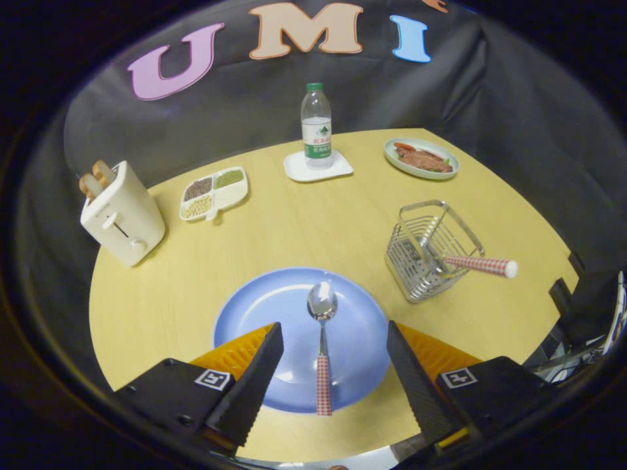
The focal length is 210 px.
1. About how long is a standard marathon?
A standard marathon is about 42.2 kilometres long.
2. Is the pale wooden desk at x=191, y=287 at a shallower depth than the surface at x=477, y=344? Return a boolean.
False
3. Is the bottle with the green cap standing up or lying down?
Standing upright
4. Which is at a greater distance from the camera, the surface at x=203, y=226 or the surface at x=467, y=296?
The surface at x=203, y=226
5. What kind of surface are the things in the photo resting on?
They are on a pale yellow table with a rounded edge.
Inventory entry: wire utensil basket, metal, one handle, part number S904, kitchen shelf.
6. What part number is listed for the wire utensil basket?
S904
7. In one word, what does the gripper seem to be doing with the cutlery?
Arranging
